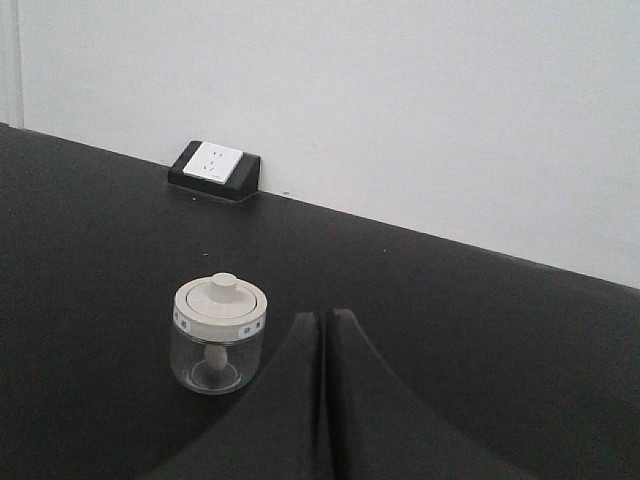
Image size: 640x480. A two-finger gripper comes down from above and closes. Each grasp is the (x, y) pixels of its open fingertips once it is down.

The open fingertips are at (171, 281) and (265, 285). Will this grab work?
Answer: No

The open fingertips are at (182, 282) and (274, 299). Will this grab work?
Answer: No

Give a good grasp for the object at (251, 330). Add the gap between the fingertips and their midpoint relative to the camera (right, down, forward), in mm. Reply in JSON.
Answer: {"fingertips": [[168, 306], [271, 313]], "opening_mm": 90, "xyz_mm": [-88, 76, 442]}

